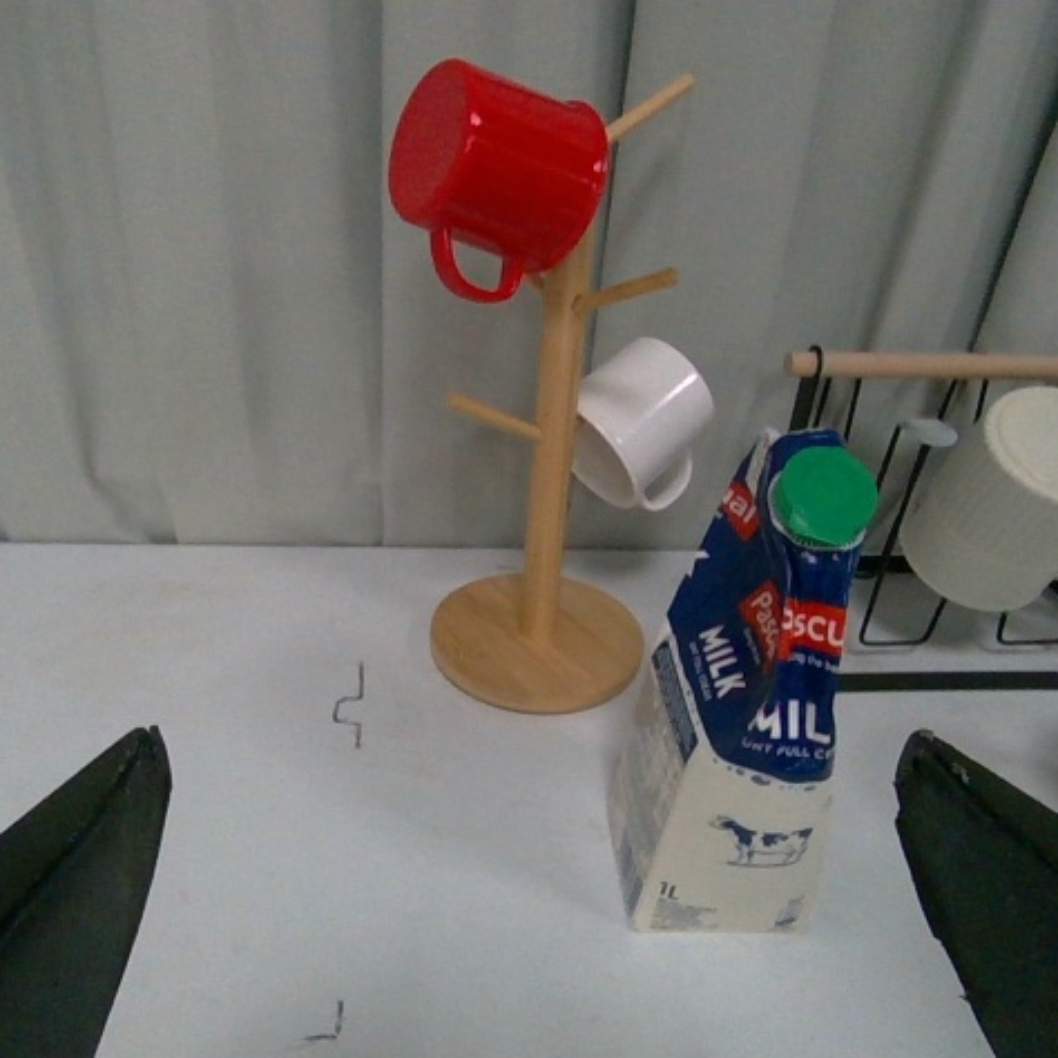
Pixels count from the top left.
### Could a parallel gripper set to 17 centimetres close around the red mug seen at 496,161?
Yes.

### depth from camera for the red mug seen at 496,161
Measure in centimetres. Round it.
34 centimetres or so.

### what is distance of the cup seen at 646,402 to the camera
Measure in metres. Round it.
0.46 metres.

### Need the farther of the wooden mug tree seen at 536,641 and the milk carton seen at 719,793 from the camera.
The wooden mug tree sits farther back.

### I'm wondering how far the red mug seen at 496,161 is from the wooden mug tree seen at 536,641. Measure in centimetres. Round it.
My estimate is 27 centimetres.

